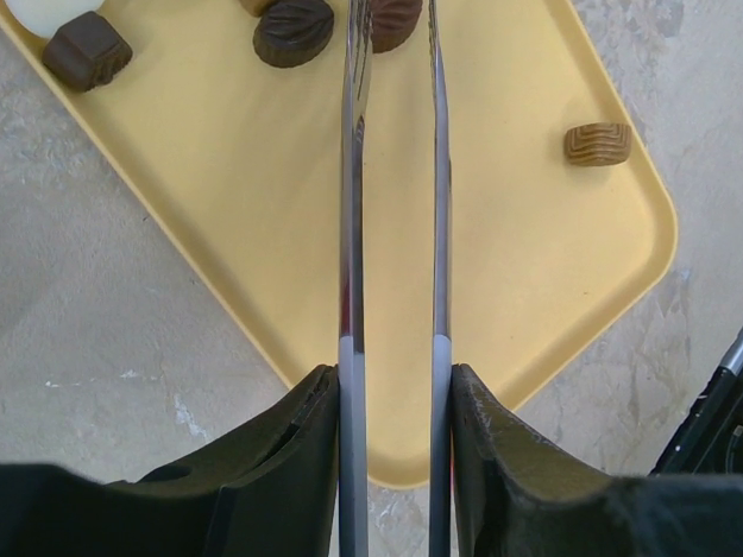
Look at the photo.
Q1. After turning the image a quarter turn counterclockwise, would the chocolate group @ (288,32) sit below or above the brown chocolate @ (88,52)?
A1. above

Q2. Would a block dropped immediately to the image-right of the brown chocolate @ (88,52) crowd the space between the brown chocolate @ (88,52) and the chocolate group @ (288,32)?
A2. yes

